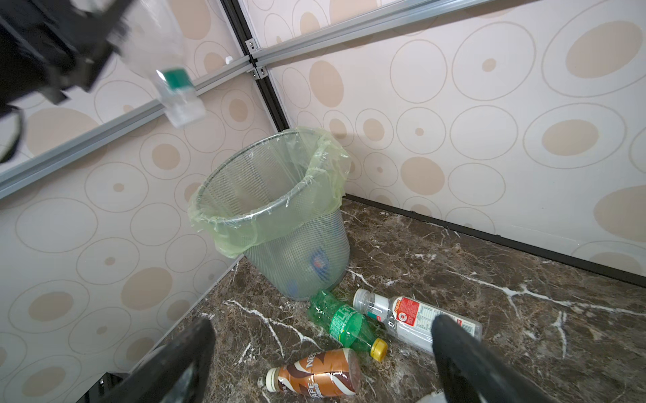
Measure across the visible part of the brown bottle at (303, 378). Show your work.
Physical size: about 16.8 cm
Endpoints: (266, 384), (360, 370)
Size in the image = sqrt((360 - 266)^2 + (384 - 370)^2) = 95 px
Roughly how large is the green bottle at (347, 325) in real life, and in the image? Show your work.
Physical size: about 15.8 cm
Endpoints: (312, 297), (384, 356)
Size in the image = sqrt((384 - 312)^2 + (356 - 297)^2) = 93 px
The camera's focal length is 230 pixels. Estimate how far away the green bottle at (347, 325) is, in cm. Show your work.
Distance = focal length * physical size / size in the image = 230 * 15.8 / 93 = 39.1 cm
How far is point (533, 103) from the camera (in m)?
0.34
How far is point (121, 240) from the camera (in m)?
0.52
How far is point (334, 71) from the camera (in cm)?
52.3
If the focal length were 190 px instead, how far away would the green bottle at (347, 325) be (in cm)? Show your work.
Distance = focal length * physical size / size in the image = 190 * 15.8 / 93 = 32.3 cm
